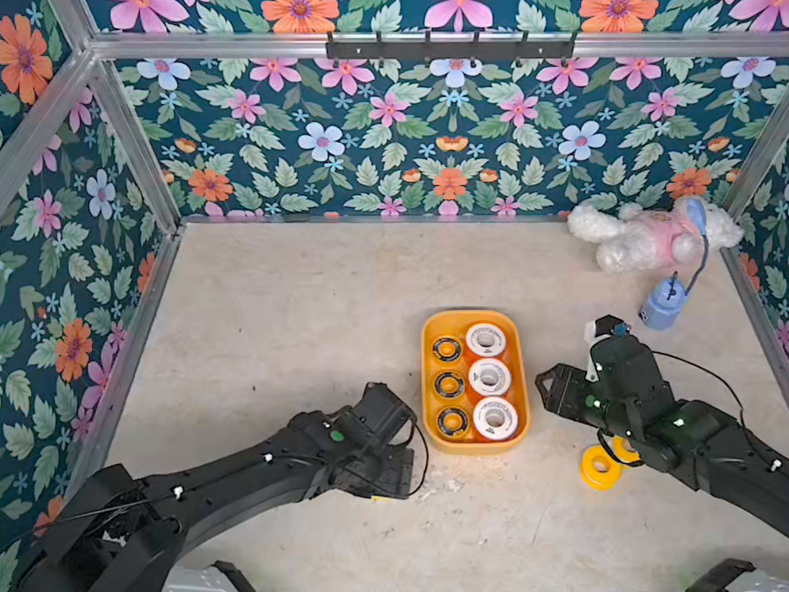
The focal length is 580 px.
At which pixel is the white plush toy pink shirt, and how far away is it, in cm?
(628, 238), 105.7 cm
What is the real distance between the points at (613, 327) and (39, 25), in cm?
93.4
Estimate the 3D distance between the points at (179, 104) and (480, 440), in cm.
78.4
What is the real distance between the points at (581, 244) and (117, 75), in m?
0.903
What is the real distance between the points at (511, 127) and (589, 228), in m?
0.245
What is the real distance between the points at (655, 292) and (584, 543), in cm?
43.2
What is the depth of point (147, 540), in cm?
42.6
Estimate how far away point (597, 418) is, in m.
0.717
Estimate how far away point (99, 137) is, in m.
1.019
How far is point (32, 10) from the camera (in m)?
0.842
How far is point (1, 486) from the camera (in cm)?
78.8
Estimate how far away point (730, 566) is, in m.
0.677
